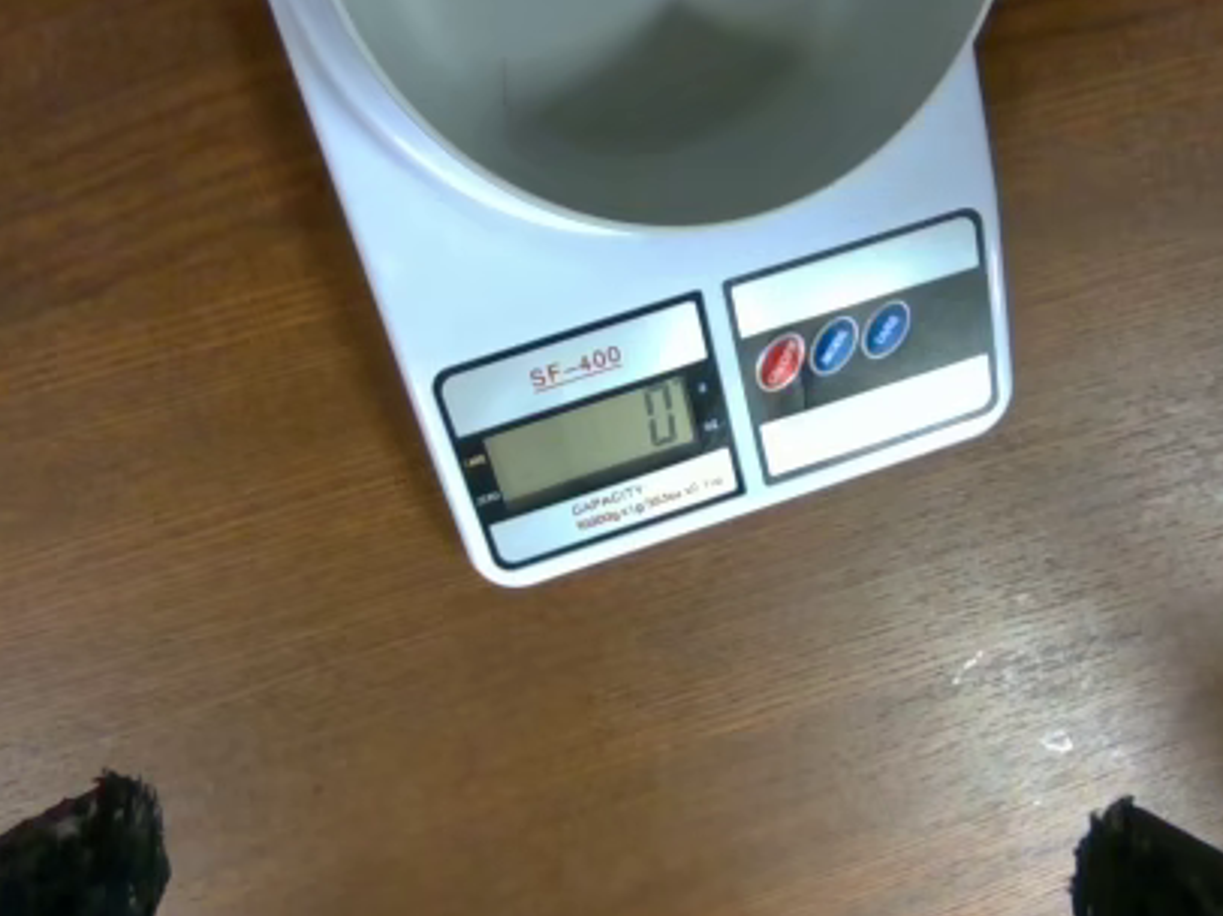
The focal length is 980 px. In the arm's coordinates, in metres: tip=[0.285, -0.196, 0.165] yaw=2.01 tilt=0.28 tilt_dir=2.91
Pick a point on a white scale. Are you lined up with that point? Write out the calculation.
White scale: at (658, 146)
Spot straight below the gripper: (524, 494)
Offset right in the image ≈ 0.028 m
Offset up in the image ≈ 0.080 m
Image right, in the arm's axes = (cos(yaw), sin(yaw)) = (cos(2.01), sin(2.01)) = (-0.425, 0.905)
Image up, in the arm's axes = (-sin(yaw), cos(yaw)) = (-0.905, -0.425)
Move = offset right * image right + offset up * image up = 0.028 * (-0.425, 0.905) + 0.080 * (-0.905, -0.425) = (-0.084, -0.009) m
Goal = tip + move = (0.285, -0.196) + (-0.084, -0.009) = (0.201, -0.205) m
Distance to move = sqrt((-0.084)^2 + (-0.009)^2) = 0.084 m
Lined up (within 0.02 m)? 0.084 >= 0.02, so no
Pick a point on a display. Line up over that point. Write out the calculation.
Display: at (625, 429)
Spot straight below the gripper: (524, 494)
Offset right in the image ≈ 0.026 m
Offset up in the image ≈ 0.017 m
Image right, in the arm's axes = (cos(yaw), sin(yaw)) = (cos(2.01), sin(2.01)) = (-0.425, 0.905)
Image up, in the arm's axes = (-sin(yaw), cos(yaw)) = (-0.905, -0.425)
Move = offset right * image right + offset up * image up = 0.026 * (-0.425, 0.905) + 0.017 * (-0.905, -0.425) = (-0.026, 0.016) m
Goal = tip + move = (0.285, -0.196) + (-0.026, 0.016) = (0.259, -0.180) m
Distance to move = sqrt((-0.026)^2 + 0.016^2) = 0.031 m
Lined up already (within 0.02 m)? 0.031 >= 0.02, so no
